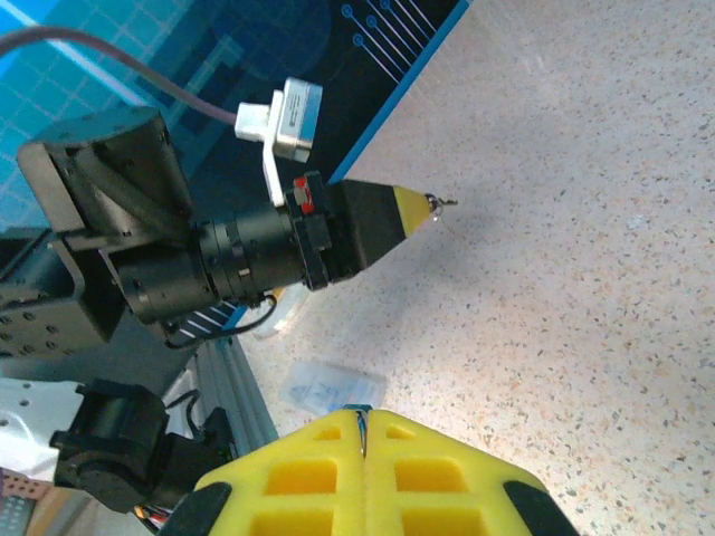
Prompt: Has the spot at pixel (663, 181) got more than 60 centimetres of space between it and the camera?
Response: no

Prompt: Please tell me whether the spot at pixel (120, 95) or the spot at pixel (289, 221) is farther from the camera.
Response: the spot at pixel (120, 95)

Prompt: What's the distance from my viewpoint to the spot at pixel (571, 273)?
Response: around 27.0 centimetres

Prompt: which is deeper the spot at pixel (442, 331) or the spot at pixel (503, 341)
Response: the spot at pixel (442, 331)

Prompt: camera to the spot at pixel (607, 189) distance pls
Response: around 28.4 centimetres

